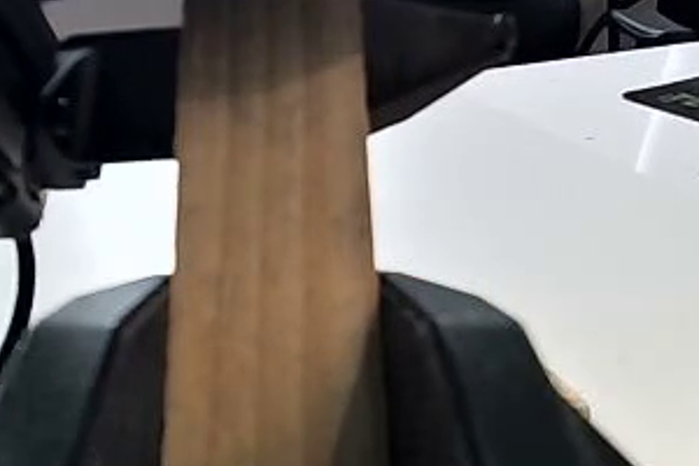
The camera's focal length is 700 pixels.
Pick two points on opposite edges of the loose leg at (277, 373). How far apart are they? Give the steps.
Real span: about 2.8 cm
Opposite edges: (165, 380), (381, 368)
Span in pixels = sqrt((381 - 165)^2 + (380 - 368)^2) = 216 px
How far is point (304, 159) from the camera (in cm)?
10.2
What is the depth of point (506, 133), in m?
0.625
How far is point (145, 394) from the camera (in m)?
0.084
